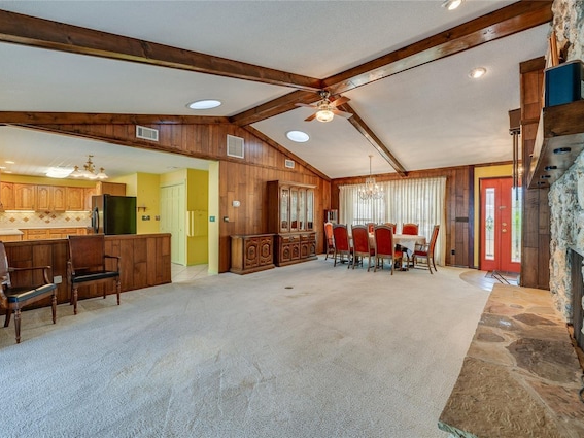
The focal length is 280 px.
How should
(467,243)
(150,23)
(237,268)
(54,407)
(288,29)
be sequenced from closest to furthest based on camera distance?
(54,407), (150,23), (288,29), (237,268), (467,243)

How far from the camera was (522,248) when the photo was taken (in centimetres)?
318

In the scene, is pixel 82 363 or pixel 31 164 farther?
pixel 31 164

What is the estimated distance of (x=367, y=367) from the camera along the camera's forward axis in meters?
2.30

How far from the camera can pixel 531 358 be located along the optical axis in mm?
1808

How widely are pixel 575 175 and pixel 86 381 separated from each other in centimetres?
352

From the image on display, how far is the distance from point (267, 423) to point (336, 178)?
793 cm

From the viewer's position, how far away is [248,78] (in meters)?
3.38

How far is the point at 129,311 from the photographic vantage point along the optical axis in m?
3.43

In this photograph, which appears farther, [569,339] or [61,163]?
[61,163]

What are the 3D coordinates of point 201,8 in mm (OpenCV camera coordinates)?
(-698, -1606, 2122)

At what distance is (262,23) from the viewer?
8.12ft

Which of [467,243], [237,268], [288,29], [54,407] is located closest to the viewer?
[54,407]

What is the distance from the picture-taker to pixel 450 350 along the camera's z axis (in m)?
2.60

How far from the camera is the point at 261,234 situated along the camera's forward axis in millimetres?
6482

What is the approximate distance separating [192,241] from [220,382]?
5.32 meters

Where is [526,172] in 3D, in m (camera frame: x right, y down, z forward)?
(2.23, -0.44, 2.80)

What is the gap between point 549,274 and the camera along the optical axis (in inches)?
122

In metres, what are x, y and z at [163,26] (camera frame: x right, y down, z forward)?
(-1.08, -1.61, 2.30)

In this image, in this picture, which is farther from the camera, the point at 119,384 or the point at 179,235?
the point at 179,235

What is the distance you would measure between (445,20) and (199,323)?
4058 millimetres

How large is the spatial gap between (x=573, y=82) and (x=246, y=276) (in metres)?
5.07

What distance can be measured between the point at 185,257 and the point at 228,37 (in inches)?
210
